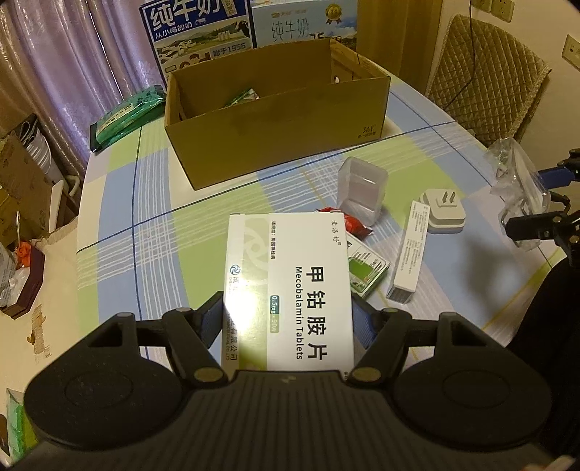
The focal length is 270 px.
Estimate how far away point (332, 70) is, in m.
0.505
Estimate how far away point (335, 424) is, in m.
0.045
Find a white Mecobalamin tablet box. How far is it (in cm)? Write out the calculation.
Location: (290, 286)
Endpoints: (224, 290), (351, 294)
Span in the image = √((351 - 224)² + (294 - 290)²) = 127 px
Actual span ≈ 6.0 cm
Distance = focal length × actual span / span in the image = 270 × 6.0 / 127 = 12.8 cm
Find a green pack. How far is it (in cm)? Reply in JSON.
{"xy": [127, 116], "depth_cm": 50.6}
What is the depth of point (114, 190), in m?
0.432
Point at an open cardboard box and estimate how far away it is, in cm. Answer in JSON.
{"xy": [276, 109], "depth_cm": 33.6}
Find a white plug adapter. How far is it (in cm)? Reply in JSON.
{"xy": [444, 210], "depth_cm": 32.3}
